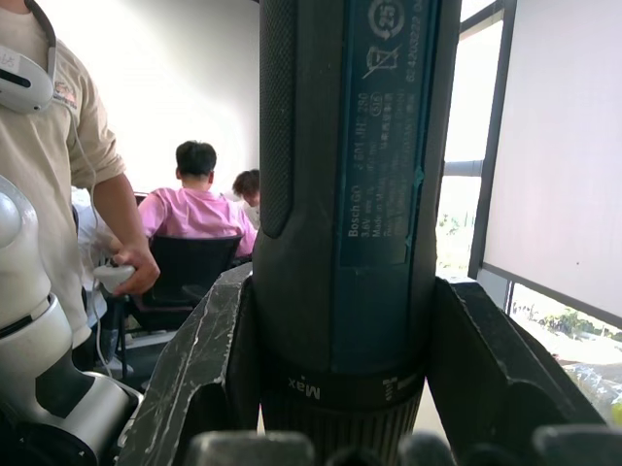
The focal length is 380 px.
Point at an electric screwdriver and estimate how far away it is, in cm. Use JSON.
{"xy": [357, 72], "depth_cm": 5.9}
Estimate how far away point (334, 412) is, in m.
0.076
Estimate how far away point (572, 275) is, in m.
1.016
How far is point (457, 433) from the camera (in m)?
0.071
